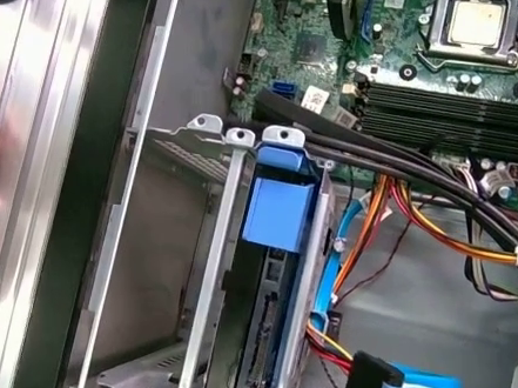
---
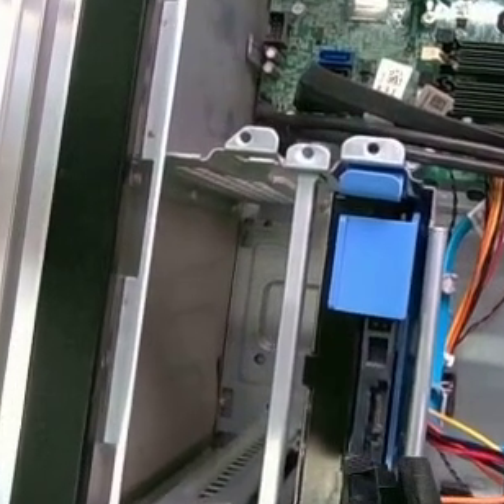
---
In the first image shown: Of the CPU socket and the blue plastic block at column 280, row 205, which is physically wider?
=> CPU socket
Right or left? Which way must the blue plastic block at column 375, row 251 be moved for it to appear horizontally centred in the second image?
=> left
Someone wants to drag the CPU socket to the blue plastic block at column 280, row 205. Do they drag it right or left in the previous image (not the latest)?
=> left
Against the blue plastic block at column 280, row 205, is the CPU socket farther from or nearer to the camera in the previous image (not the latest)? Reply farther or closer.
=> farther
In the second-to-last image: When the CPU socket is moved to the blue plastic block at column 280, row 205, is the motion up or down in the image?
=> down
